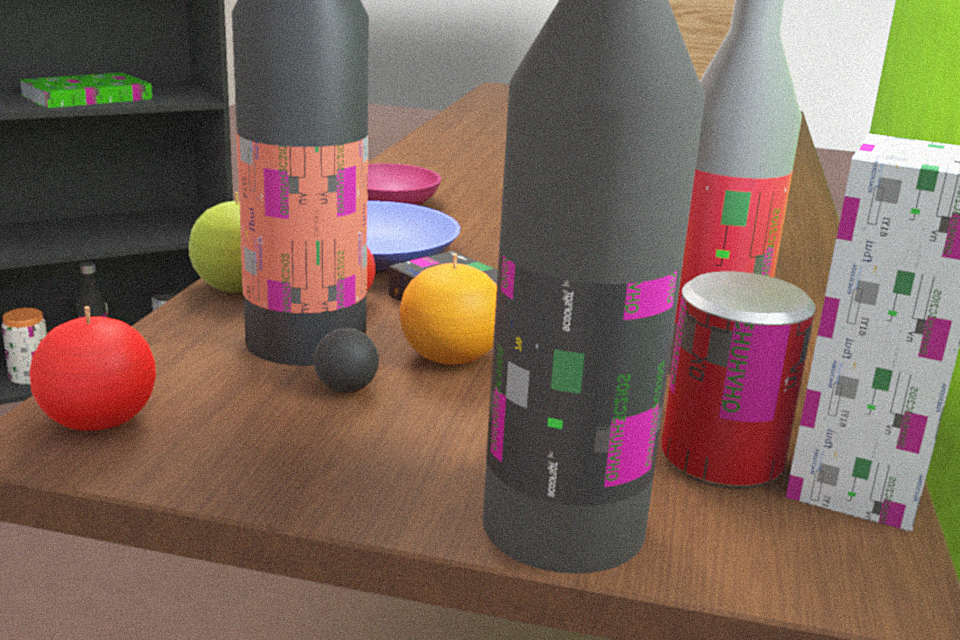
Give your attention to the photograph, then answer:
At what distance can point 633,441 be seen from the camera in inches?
19.22

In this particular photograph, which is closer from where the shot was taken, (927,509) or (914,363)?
(914,363)

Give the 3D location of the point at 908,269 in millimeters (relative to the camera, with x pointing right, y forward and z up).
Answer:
(216, 513, 25)

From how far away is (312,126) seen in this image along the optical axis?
649 mm

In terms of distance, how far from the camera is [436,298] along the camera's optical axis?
68.9 centimetres

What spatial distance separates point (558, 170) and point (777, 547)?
0.803 ft

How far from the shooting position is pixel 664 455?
0.614m

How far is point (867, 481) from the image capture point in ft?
1.836

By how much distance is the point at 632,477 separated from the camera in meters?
0.498

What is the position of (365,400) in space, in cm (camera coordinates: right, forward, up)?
(-7.5, 66.9, -5.3)

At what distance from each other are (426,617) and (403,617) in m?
0.036

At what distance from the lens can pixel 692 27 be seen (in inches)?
102.96

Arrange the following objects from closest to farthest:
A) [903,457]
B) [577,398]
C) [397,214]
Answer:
[577,398] < [903,457] < [397,214]

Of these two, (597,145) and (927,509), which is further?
(927,509)

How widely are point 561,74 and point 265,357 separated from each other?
0.367 metres

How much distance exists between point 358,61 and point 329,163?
0.223 ft

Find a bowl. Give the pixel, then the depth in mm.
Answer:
(401, 181), 1119 mm

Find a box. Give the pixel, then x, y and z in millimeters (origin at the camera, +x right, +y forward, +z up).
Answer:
(884,335), at (210, 529, -8)

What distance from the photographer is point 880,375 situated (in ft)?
1.763
